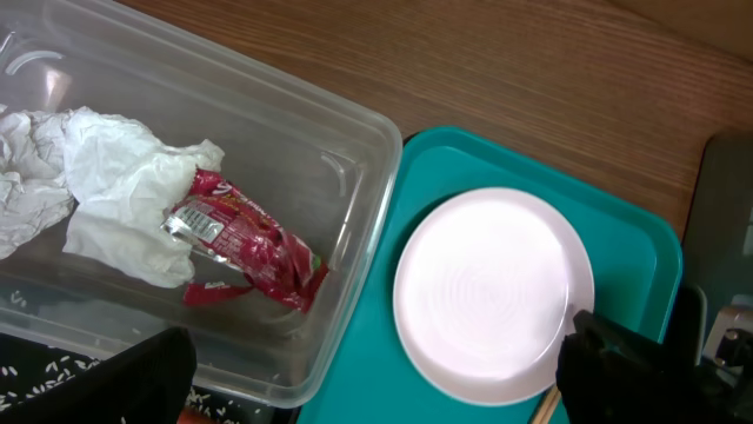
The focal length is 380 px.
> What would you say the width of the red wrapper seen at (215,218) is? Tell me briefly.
1.6 inches, roughly.
